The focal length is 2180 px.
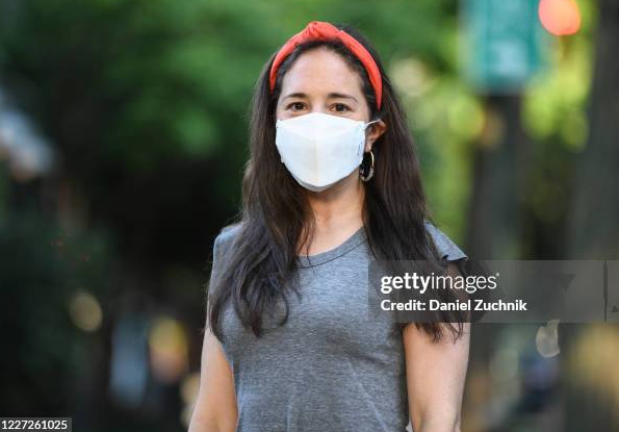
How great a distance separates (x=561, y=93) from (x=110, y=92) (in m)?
8.69

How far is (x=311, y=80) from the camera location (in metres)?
5.60

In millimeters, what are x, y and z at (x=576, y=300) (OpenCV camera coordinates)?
(842, 265, 6866)

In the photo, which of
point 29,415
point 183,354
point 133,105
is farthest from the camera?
point 183,354

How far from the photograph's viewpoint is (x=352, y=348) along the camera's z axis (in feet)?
17.0

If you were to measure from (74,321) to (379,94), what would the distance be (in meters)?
14.5

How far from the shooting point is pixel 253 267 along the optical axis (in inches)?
216

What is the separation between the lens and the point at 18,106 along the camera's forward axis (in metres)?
26.7

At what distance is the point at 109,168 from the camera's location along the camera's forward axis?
95.5ft

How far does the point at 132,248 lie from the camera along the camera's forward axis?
112ft

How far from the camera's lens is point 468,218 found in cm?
2406

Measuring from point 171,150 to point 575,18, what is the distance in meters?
5.52

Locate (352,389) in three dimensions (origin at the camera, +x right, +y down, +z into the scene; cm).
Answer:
(10, 41, 516)

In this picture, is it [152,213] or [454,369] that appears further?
[152,213]

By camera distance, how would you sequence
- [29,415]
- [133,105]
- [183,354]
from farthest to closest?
[183,354], [133,105], [29,415]

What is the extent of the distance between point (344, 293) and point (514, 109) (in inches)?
722

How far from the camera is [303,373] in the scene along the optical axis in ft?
17.0

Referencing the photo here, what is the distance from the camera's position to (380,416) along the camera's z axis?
17.1 ft

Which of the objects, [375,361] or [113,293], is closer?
[375,361]

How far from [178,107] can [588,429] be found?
12323mm

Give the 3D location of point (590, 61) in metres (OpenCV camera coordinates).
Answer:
(1.76, -0.97, 13.69)

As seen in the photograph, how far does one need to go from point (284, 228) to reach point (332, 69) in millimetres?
426

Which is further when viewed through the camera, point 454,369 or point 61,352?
point 61,352
